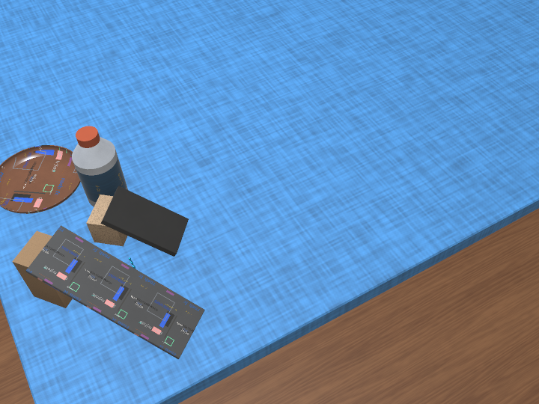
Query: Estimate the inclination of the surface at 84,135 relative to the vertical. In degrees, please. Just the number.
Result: 90
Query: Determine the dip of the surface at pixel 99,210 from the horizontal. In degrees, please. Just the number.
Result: 0
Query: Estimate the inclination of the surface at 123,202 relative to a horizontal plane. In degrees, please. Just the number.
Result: 30
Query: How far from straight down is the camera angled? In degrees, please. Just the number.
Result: 40
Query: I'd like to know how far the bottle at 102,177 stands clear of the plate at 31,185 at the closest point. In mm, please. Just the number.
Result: 13
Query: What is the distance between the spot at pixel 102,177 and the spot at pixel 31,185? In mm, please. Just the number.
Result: 153
